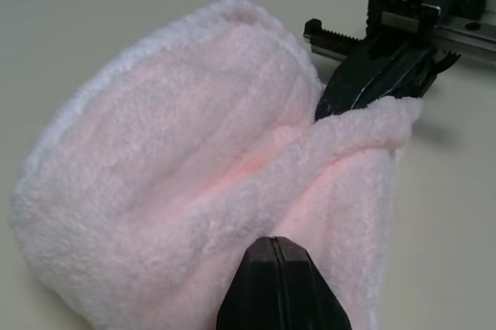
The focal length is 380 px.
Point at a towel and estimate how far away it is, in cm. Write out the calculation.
Position in the image: (190, 153)
Endpoints: (23, 165), (387, 220)
Span in the image = √((387 − 23)² + (220 − 165)²) = 368 px
True span ≈ 12.0 cm
Depth = focal length × true span / span in the image = 380 × 12.0 / 368 = 12.4 cm
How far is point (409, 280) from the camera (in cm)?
15.1
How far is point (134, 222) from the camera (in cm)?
10.8
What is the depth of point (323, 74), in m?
0.254
